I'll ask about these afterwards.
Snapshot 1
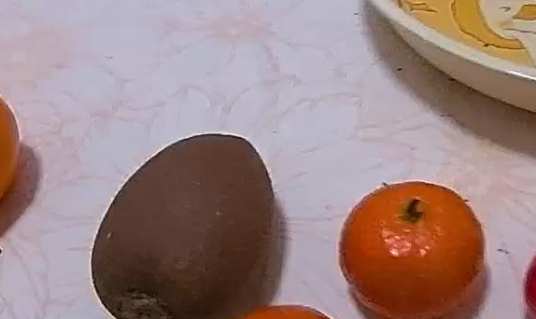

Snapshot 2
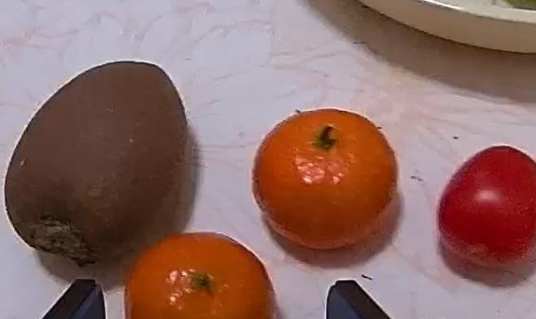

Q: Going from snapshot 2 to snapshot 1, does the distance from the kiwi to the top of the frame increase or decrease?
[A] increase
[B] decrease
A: [A]
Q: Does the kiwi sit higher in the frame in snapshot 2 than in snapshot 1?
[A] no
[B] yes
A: [B]
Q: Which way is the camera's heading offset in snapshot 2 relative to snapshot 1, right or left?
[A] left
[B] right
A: [B]
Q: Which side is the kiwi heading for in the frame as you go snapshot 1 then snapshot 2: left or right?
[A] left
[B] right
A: [A]
